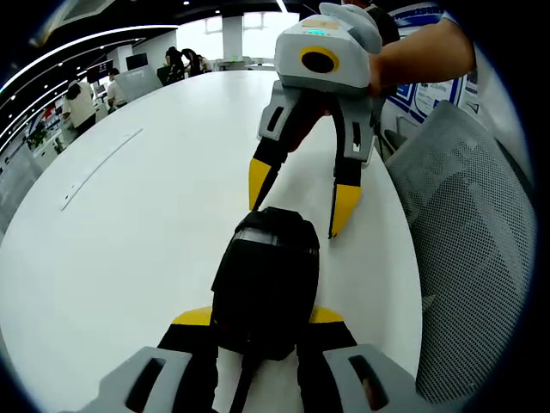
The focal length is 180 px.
[request] Compare the depth of the surface at 148,105 and the surface at 394,271. Which is farther?
[reply] The surface at 148,105
[request] Camera-to-surface at 217,132 range, in mm?
[reply] 320 mm
[request] Which is nearer to the camera, would you say: the surface at 365,150 or the surface at 195,143?
[reply] The surface at 365,150
[request] Give the depth of the surface at 346,98 relative to the camera. [mm]
[reply] 127 mm
[request] Quick one: depth of the surface at 358,151, in mm?
[reply] 135 mm
[request] Find the distance between the surface at 358,151 and the surface at 195,143. [mm]
[reply] 271 mm
